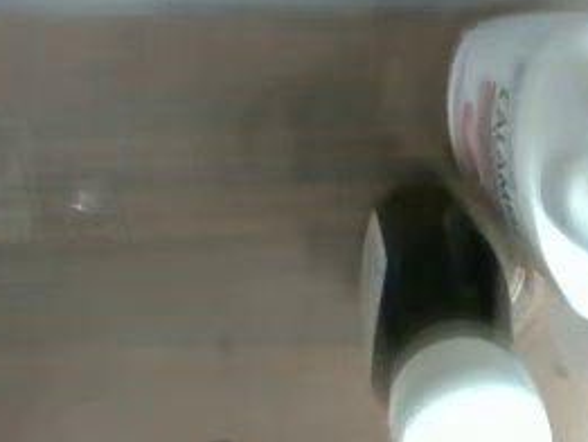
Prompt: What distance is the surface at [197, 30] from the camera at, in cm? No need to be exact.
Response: 23 cm

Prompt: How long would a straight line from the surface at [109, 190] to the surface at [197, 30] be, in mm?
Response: 60 mm

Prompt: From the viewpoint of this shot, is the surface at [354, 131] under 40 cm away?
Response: yes

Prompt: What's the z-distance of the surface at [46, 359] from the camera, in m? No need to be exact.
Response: 0.27 m

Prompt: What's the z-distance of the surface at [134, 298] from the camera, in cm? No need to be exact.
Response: 26 cm

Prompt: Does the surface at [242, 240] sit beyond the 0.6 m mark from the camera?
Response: no

